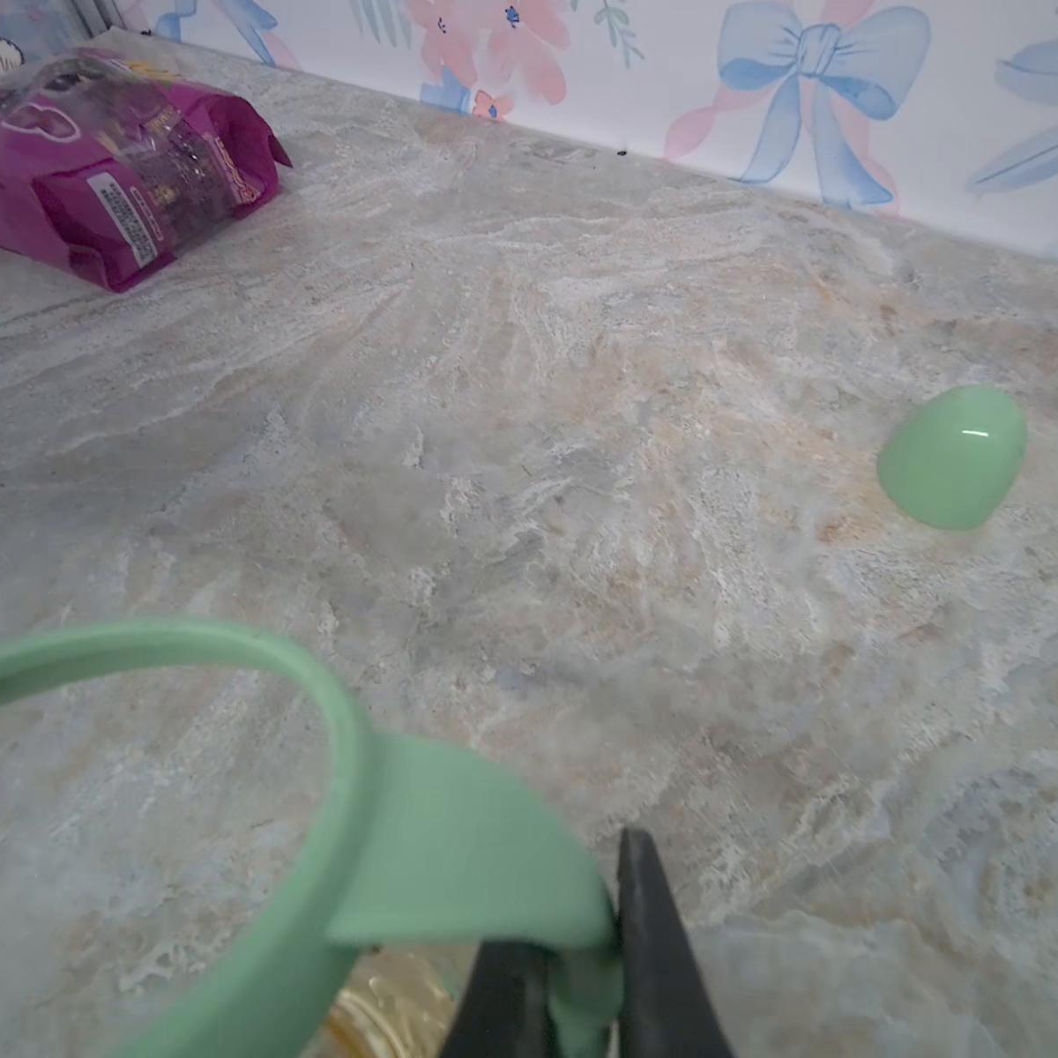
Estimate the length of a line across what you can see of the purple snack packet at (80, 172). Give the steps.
Physical span ≈ 13.8 cm
Opposite edges: (47, 263), (123, 58)
Span in pixels = √((123 − 47)² + (263 − 58)²) = 219 px
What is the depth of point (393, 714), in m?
0.24
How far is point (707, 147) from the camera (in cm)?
49.5
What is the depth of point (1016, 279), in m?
0.42
